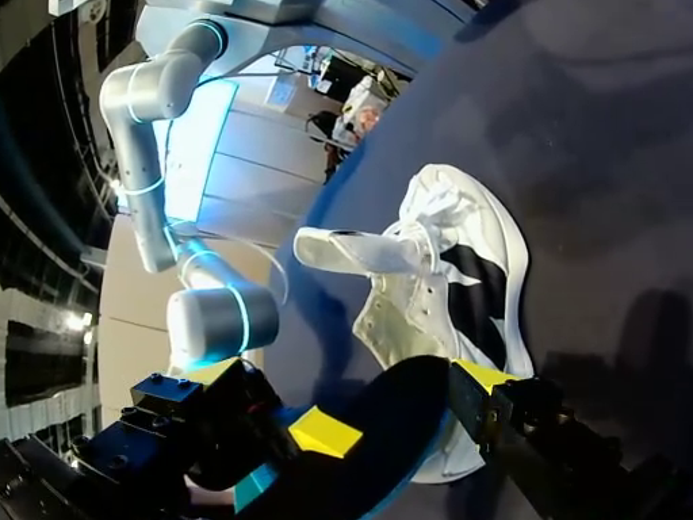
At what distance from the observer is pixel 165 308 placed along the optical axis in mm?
1859

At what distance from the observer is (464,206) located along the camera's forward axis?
0.22 meters

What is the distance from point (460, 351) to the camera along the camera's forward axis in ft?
0.52

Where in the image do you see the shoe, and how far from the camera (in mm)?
(439, 276), 187 mm

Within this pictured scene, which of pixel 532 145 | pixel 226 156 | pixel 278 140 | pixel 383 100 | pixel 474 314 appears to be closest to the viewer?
pixel 474 314

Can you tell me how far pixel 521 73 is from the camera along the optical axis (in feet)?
0.73

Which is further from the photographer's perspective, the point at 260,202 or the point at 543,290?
the point at 260,202

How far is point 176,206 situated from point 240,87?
1621 millimetres

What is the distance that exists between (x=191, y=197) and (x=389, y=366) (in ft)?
6.48

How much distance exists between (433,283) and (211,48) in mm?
664

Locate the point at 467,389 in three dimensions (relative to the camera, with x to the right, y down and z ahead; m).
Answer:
(0.040, 0.043, 0.082)

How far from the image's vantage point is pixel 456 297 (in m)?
0.18

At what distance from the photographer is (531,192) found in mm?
214

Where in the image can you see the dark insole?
[371, 473]

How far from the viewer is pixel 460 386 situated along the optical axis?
0.288ft

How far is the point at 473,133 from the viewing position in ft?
0.95

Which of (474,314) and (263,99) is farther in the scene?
(263,99)

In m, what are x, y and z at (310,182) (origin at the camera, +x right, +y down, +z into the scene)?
(-0.353, -0.765, 2.732)

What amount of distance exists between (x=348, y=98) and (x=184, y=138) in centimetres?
153.9
